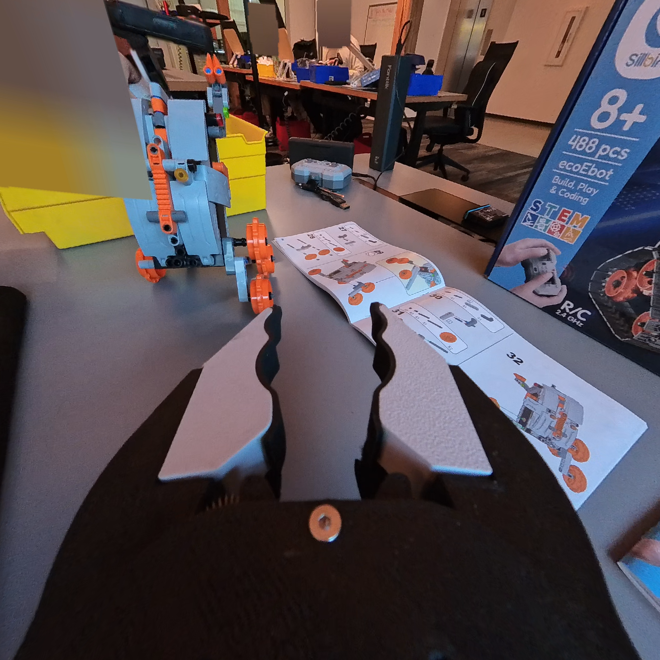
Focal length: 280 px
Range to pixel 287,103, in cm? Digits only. 305.3
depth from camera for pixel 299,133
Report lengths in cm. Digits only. 335.4
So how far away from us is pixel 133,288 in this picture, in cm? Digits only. 28.4
